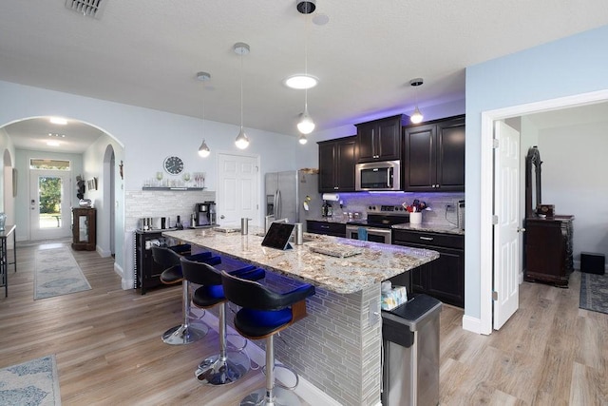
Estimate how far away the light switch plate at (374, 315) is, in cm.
168.0
